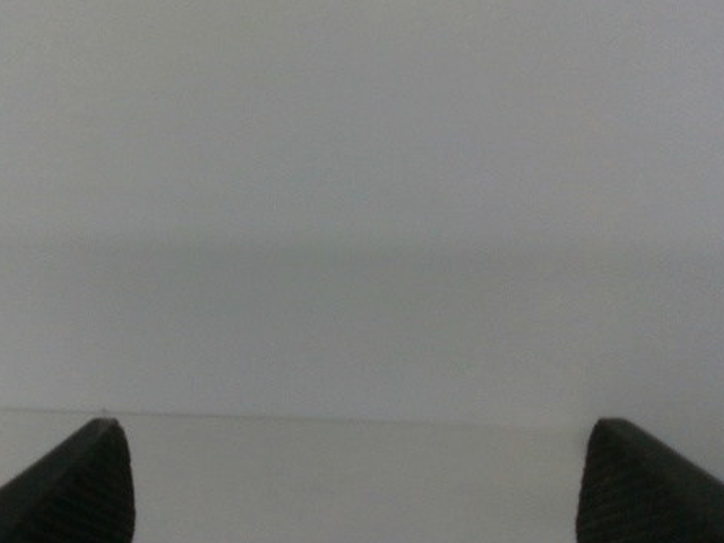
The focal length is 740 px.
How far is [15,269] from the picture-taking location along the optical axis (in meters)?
0.59

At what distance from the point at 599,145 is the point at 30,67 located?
421 mm

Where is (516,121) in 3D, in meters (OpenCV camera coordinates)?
(0.112, -0.110, 0.553)

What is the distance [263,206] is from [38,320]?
22.1 cm

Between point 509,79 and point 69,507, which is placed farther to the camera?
point 509,79

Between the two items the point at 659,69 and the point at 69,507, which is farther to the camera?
the point at 659,69

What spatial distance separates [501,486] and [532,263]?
17.9 centimetres

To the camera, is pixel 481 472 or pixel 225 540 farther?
pixel 481 472

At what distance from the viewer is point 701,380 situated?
0.65m

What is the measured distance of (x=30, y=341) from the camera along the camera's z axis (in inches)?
24.29

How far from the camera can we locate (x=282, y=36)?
0.52m

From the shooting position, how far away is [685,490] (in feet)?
0.31

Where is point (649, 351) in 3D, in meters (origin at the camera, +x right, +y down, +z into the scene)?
(0.238, 0.067, 0.633)

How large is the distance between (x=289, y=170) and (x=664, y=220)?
0.29 metres

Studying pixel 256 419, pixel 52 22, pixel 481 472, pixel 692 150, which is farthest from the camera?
pixel 256 419

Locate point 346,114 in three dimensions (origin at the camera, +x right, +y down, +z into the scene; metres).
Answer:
(-0.012, -0.116, 0.547)

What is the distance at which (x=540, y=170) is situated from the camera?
56.8 centimetres

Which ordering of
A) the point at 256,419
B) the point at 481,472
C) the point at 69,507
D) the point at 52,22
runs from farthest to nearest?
the point at 256,419 > the point at 481,472 > the point at 52,22 > the point at 69,507

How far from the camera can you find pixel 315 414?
656 millimetres

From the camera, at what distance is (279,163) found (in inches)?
22.05

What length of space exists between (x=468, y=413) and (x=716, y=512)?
579mm

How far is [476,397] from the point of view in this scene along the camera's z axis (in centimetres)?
65.0

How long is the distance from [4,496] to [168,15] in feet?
1.59
